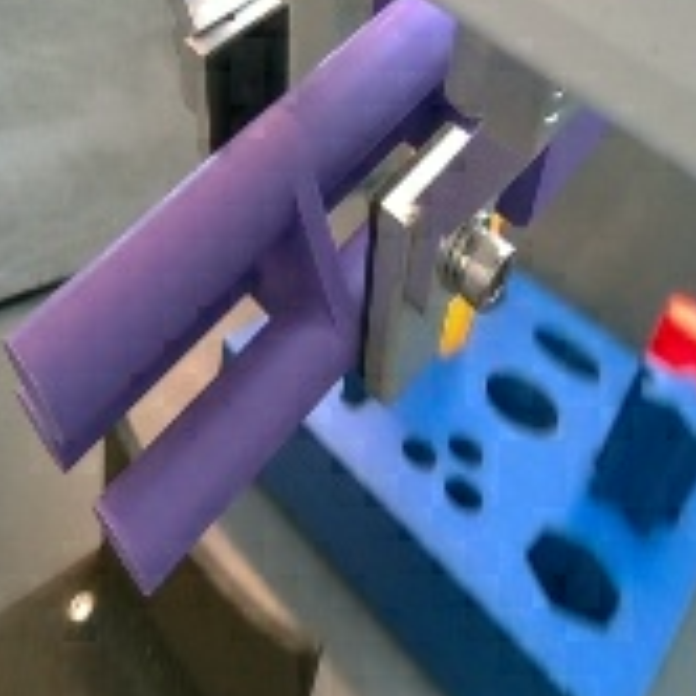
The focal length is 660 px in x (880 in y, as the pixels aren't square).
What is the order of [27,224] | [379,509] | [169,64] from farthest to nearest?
1. [169,64]
2. [27,224]
3. [379,509]

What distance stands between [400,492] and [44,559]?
0.168 m

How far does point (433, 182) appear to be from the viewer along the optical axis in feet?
0.413

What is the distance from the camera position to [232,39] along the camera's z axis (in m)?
0.146

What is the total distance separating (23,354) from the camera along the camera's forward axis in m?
0.104

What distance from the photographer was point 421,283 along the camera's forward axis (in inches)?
5.04

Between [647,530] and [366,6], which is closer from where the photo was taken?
[647,530]

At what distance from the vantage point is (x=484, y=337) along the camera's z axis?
1.362 feet

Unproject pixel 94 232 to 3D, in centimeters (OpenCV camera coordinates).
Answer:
(-17.5, -6.0, 44.2)

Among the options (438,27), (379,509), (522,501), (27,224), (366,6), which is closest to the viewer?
(438,27)

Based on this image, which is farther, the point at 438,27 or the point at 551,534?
the point at 551,534

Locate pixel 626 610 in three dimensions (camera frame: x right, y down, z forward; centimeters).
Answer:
(12.1, 8.6, 29.1)

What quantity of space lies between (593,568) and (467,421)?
0.082 meters

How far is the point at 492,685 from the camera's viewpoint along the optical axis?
0.278 m

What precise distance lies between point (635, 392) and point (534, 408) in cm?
7.1

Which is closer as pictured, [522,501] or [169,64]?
[522,501]

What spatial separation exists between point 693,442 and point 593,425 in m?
0.075

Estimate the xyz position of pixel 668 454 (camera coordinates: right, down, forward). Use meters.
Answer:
(0.148, 0.038, 0.314)

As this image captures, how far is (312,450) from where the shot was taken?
320 mm

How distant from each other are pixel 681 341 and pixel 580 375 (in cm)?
7.0

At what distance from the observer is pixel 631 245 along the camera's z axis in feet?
1.780

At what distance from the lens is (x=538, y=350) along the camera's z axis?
0.421 meters

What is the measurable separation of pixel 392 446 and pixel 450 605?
6.6 cm
